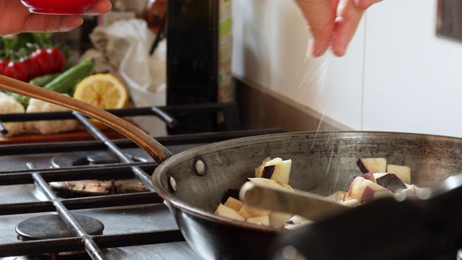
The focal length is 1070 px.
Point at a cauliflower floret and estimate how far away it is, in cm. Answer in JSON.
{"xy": [48, 123], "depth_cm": 124.6}
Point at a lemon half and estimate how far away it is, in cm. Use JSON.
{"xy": [102, 92], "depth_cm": 135.9}
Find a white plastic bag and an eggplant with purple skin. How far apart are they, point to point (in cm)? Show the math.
White plastic bag: pixel (133, 63), depth ≈ 154.6 cm
Eggplant with purple skin: pixel (274, 170), depth ≈ 85.8 cm
Difference across the image ≈ 21.8 cm
Depth difference = 154.6 - 85.8 = 68.8 cm
Distance = √(difference across the image² + depth difference²) = √(21.8² + 68.8²) = 72.2 cm
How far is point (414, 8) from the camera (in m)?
0.971
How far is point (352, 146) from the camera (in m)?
0.895
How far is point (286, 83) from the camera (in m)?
1.238
